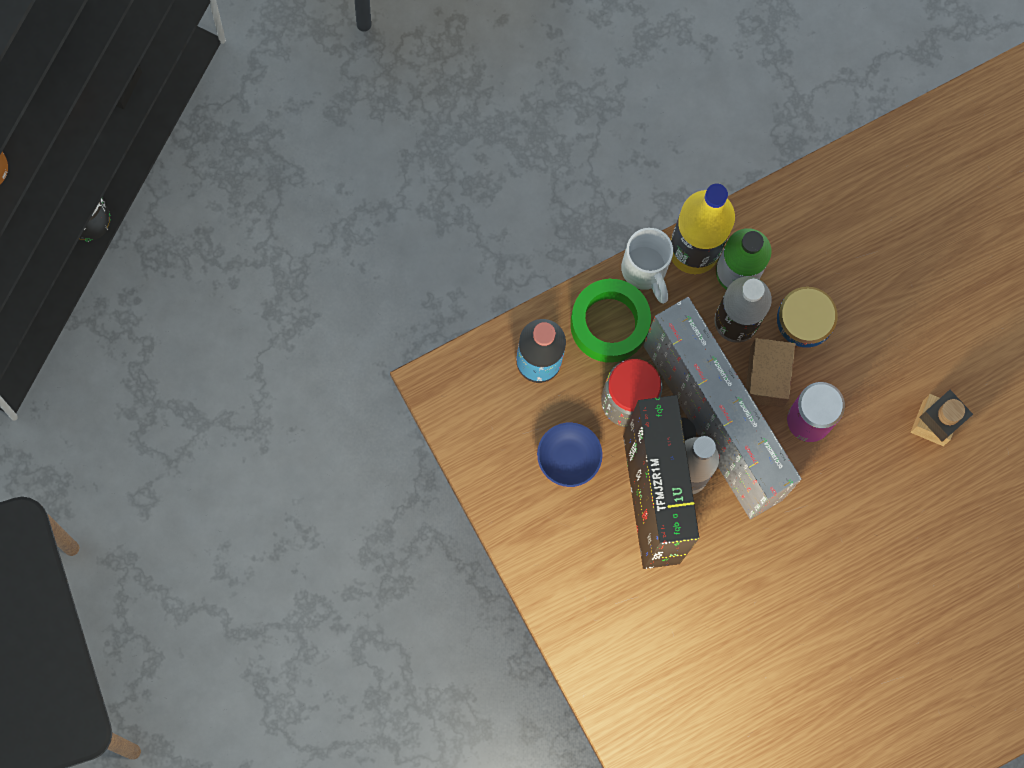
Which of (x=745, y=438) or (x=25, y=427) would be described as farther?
(x=25, y=427)

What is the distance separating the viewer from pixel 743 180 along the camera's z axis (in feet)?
15.52

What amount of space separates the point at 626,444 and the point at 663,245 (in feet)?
0.96

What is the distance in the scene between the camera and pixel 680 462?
11.141 feet

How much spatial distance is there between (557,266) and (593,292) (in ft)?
3.34

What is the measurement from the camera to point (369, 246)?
4683 millimetres

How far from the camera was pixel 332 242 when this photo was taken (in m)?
4.68

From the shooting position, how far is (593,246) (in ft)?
15.41

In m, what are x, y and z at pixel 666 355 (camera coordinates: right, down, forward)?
(0.218, -0.040, 3.589)

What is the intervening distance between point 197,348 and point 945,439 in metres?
1.55

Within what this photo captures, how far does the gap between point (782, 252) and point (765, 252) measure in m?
0.15

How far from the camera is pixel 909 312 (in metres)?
3.73

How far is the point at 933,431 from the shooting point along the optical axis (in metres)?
3.64

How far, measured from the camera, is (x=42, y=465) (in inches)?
180.50

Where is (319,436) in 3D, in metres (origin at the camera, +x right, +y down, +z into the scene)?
(-0.348, 0.095, 4.611)

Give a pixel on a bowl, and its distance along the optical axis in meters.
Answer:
(569,454), 3.671 meters

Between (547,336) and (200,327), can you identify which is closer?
(547,336)

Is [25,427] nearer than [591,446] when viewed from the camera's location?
No
